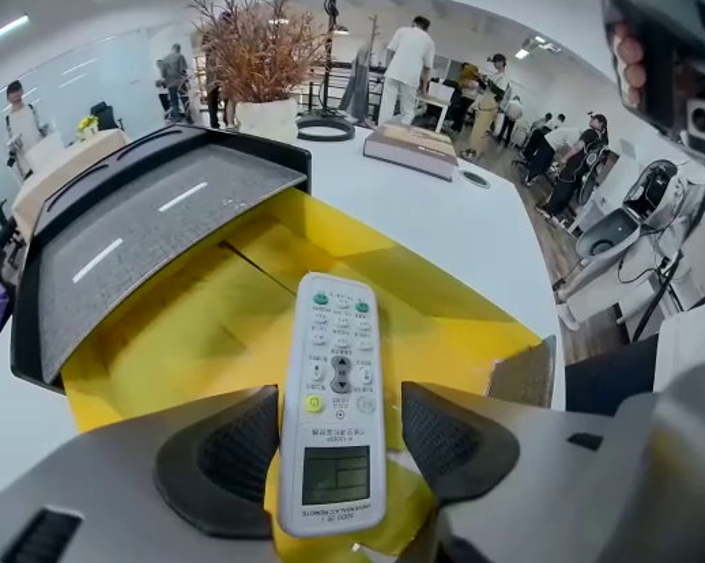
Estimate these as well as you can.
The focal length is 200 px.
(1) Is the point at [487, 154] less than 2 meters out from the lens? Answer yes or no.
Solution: no
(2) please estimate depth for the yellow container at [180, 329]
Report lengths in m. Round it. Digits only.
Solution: 0.11
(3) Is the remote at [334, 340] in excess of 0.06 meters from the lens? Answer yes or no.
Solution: yes
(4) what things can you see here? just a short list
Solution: a remote, gripper jaws, a yellow box, a book, a potted plant, tables, people
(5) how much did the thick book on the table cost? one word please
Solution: unknown
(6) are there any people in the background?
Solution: yes, several people
